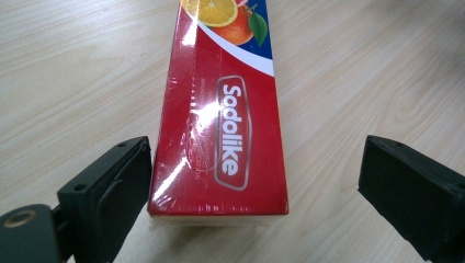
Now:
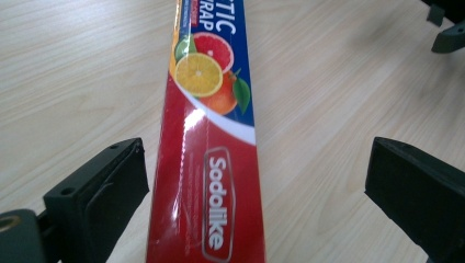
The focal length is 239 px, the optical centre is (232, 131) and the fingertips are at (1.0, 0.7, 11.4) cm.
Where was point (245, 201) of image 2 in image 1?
[262, 129]
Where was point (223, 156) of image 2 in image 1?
[238, 84]
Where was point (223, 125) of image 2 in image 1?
[238, 55]
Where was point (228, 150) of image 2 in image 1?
[244, 79]
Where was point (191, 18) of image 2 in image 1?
out of view
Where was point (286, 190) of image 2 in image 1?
[305, 144]
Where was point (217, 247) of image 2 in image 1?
[231, 173]
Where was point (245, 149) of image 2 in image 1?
[262, 79]
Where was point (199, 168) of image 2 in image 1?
[211, 93]
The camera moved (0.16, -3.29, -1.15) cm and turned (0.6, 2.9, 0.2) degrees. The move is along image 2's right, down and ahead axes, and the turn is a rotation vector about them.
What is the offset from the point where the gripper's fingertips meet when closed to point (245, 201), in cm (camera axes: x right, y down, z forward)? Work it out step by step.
Match in image 1: (262, 129)
Lens distortion: small
Without the rotation = (262, 129) rotated by (-0.6, -2.9, -0.2) degrees = (250, 131)
Parallax in y = 131 - 201 = -70 px
Pixels from centre = 131 - 131 = 0 px
Depth = (focal length * move down - pixels from centre * move ahead) / parallax = (239 * (-3.29) - 0 * (-1.15)) / (-70) = (-786.31 - 0) / (-70) = -786.31 / (-70) = 11.2 cm
Right of the camera = (x - centre x) * depth / focal length = (245 - 232) * 11.2 / 239 = 0.6 cm
Down from the camera = (y - centre y) * depth / focal length = (201 - 131) * 11.2 / 239 = 3.3 cm
From the fingertips = (right, down, depth) - fingertips = (0.6, 3.3, 11.2) - (1.0, 0.7, 11.4) = (-0.4, 2.6, -0.2) cm
If I closed now, would that point be between the fingertips? no
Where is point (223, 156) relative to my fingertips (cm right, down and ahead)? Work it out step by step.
Match in image 1: (238, 84)
Lens distortion: small
Without the rotation = (238, 84) rotated by (-0.6, -2.9, -0.2) degrees = (226, 87)
Parallax in y = 87 - 156 = -69 px
Pixels from centre = 87 - 131 = -44 px
Depth = (focal length * move down - pixels from centre * move ahead) / parallax = (239 * (-3.29) - (-44) * (-1.15)) / (-69) = (-786.31 - 50.6) / (-69) = -836.91 / (-69) = 12.1 cm
Right of the camera = (x - centre x) * depth / focal length = (223 - 232) * 12.1 / 239 = -0.5 cm
Down from the camera = (y - centre y) * depth / focal length = (156 - 131) * 12.1 / 239 = 1.3 cm
From the fingertips = (right, down, depth) - fingertips = (-0.5, 1.3, 12.1) - (1.0, 0.7, 11.4) = (-1.5, 0.6, 0.7) cm
If I closed now, would that point be between the fingertips? maybe
